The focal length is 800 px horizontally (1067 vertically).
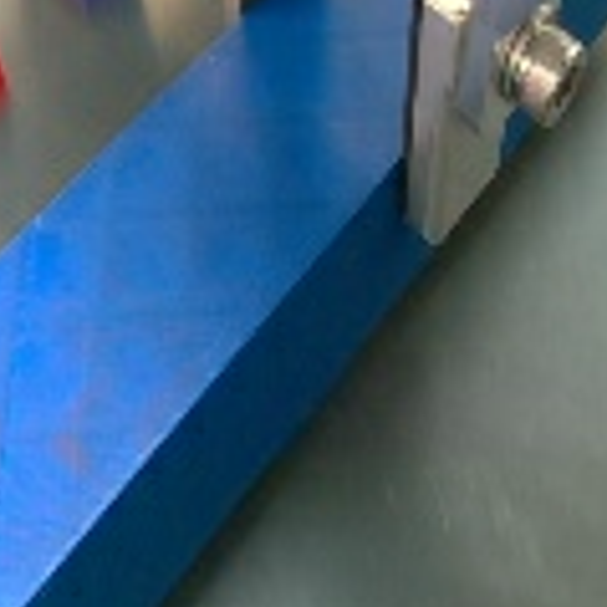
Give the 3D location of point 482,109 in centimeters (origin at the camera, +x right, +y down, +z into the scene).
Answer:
(2.5, -2.1, 11.2)

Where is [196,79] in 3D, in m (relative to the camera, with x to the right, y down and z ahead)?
(-0.018, -0.028, 0.131)

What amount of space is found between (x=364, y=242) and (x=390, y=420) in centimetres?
5.2

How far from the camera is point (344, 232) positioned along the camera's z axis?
11.9 cm

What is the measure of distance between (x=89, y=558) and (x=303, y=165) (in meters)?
0.05

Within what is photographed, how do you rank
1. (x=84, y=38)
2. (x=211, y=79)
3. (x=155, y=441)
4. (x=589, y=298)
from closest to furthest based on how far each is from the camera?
(x=155, y=441) → (x=211, y=79) → (x=589, y=298) → (x=84, y=38)

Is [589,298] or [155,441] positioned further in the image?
[589,298]

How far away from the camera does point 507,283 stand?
182 mm

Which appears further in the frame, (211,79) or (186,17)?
(186,17)

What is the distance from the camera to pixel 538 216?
0.19m

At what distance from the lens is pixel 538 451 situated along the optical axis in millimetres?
166

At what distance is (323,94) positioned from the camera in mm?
128

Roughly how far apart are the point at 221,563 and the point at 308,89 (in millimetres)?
73

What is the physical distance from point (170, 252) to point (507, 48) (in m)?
0.05

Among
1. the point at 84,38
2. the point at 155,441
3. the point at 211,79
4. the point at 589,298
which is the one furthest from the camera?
the point at 84,38

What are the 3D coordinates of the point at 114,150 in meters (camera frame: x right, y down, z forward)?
(-0.030, -0.018, 0.125)

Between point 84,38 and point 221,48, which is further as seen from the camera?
point 84,38

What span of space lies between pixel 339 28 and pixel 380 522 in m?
0.07

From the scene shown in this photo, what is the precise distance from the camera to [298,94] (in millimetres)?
128

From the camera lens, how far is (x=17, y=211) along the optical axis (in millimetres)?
192

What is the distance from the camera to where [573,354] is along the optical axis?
0.573ft

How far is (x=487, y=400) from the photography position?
171 mm
